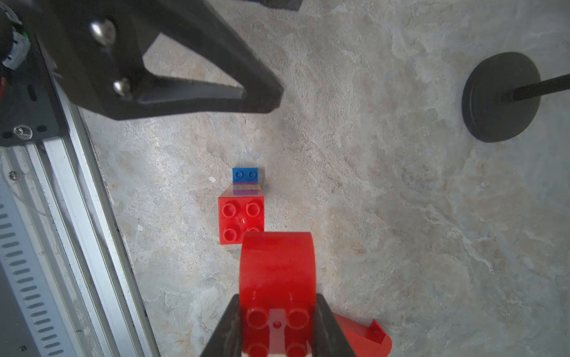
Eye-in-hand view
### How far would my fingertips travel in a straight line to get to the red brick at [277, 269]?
Around 2.2 centimetres, I'd say.

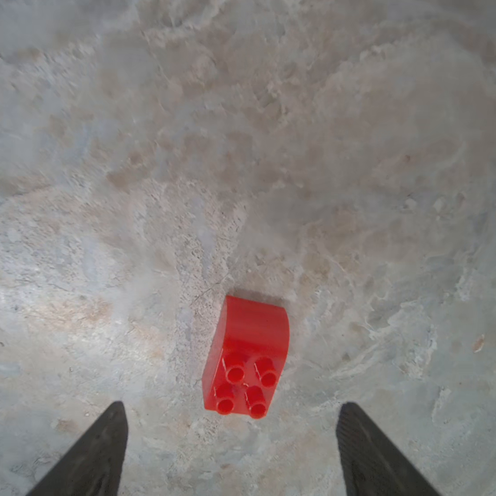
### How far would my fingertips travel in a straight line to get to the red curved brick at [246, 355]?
Around 4.3 centimetres, I'd say.

